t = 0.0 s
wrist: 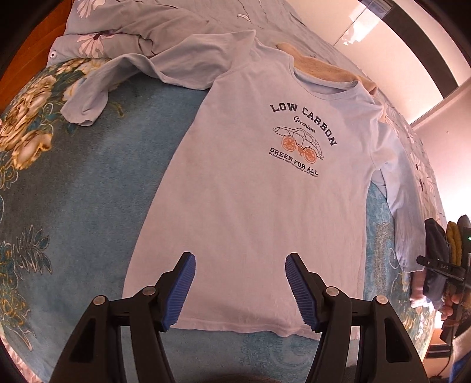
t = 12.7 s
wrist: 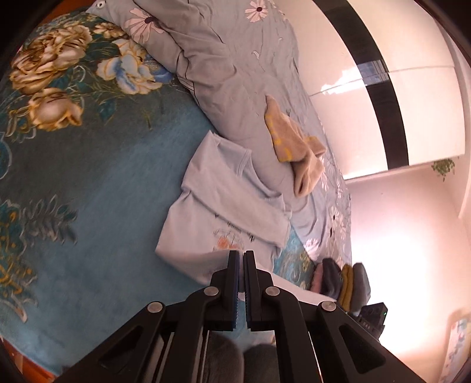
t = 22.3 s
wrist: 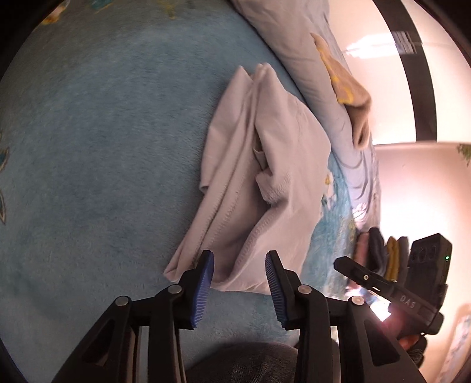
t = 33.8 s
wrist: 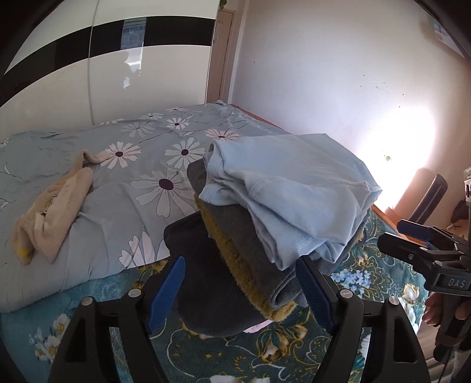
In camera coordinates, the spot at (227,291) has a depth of 0.21m.
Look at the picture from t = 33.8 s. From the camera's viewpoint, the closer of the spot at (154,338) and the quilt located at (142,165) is the spot at (154,338).
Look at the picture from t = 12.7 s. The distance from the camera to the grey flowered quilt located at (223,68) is 0.33m.
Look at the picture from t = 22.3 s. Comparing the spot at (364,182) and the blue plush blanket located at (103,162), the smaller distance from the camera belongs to the blue plush blanket located at (103,162).
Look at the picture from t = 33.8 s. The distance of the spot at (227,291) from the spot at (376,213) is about 0.66m.
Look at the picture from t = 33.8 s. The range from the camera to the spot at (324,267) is 0.15m.
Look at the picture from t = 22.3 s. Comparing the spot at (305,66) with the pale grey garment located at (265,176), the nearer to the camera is the pale grey garment located at (265,176).
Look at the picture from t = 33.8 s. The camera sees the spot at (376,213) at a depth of 0.55m.
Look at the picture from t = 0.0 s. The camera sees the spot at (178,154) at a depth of 0.21m.
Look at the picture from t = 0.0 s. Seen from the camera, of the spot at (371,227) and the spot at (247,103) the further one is the spot at (371,227).
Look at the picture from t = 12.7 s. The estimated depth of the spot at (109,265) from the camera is 0.20m.
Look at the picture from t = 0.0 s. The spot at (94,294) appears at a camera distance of 0.14m.
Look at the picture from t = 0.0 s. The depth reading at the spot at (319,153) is 0.27m.
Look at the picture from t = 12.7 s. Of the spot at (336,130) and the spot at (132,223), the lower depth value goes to the spot at (132,223).
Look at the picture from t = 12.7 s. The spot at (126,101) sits 0.25m from the camera.
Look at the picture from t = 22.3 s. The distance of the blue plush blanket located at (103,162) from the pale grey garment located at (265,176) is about 0.12m.
